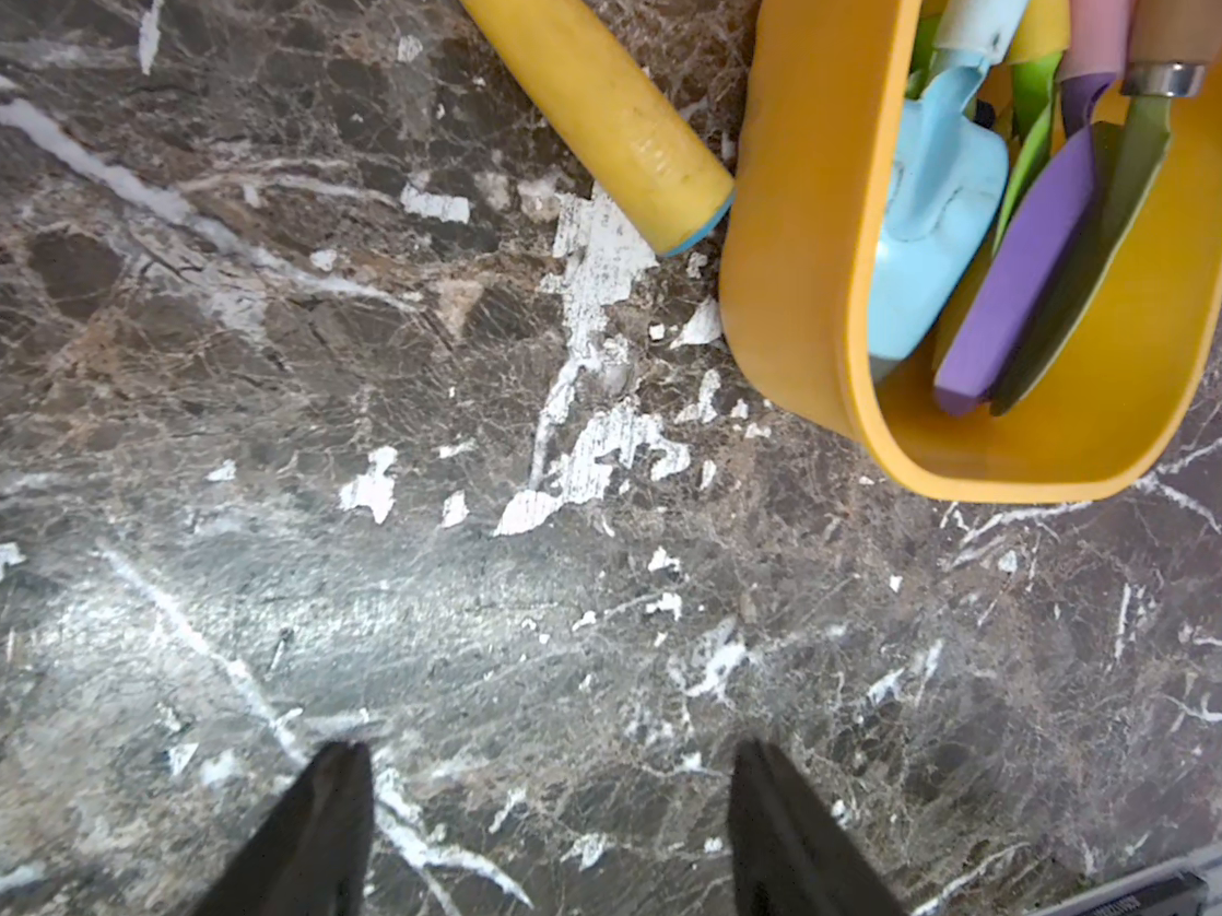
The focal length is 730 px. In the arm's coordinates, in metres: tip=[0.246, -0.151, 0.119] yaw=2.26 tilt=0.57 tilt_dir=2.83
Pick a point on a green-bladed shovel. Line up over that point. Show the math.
Green-bladed shovel: at (545, 43)
Spot straight below the gripper: (349, 510)
Offset right in the image ≈ 0.042 m
Offset up in the image ≈ 0.105 m
Image right, in the arm's axes = (cos(yaw), sin(yaw)) = (cos(2.26), sin(2.26)) = (-0.636, 0.772)
Image up, in the arm's axes = (-sin(yaw), cos(yaw)) = (-0.772, -0.636)
Move = offset right × image right + offset up × image up = 0.042 × (-0.636, 0.772) + 0.105 × (-0.772, -0.636) = (-0.108, -0.034) m
New position = tip + move = (0.246, -0.151) + (-0.108, -0.034) = (0.138, -0.185) m
Length of the move = √((-0.108)² + (-0.034)²) = 0.113 m
Already lined up (within 0.02 m)? 0.113 ≥ 0.02, so no
